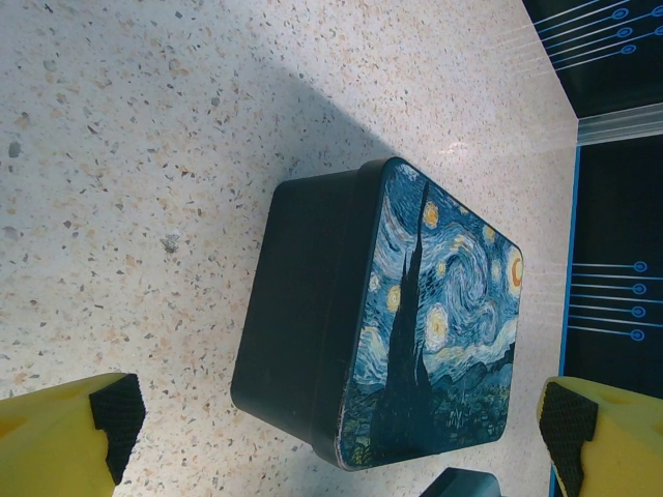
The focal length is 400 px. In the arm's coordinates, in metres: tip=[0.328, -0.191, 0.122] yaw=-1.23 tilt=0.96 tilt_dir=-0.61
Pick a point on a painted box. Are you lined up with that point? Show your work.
Painted box: pixel (376, 354)
Spot straight below the gripper: (137, 334)
Offset right in the image ≈ 0.063 m
Offset up in the image ≈ -0.007 m
Image right, in the arm's axes = (cos(yaw), sin(yaw)) = (cos(-1.23), sin(-1.23)) = (0.334, -0.942)
Image up, in the arm's axes = (-sin(yaw), cos(yaw)) = (0.942, 0.334)
Move = offset right × image right + offset up × image up = 0.063 × (0.334, -0.942) + (-0.007) × (0.942, 0.334) = (0.014, -0.062) m
New position = tip + move = (0.328, -0.191) + (0.014, -0.062) = (0.342, -0.253) m
Distance to move = √(0.014² + (-0.062)²) = 0.064 m
Lined up (within 0.02 m)? 0.064 ≥ 0.02, so no
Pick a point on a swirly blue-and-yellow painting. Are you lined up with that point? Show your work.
Swirly blue-and-yellow painting: pixel (429, 383)
Spot straight below the gripper: (137, 334)
Offset right in the image ≈ 0.106 m
Offset up in the image ≈ -0.028 m
Image right, in the arm's axes = (cos(yaw), sin(yaw)) = (cos(-1.23), sin(-1.23)) = (0.334, -0.942)
Image up, in the arm's axes = (-sin(yaw), cos(yaw)) = (0.942, 0.334)
Move = offset right × image right + offset up × image up = 0.106 × (0.334, -0.942) + (-0.028) × (0.942, 0.334) = (0.009, -0.109) m
New position = tip + move = (0.328, -0.191) + (0.009, -0.109) = (0.337, -0.300) m
Distance to move = √(0.009² + (-0.109)²) = 0.109 m
Lined up (within 0.02 m)? 0.109 ≥ 0.02, so no
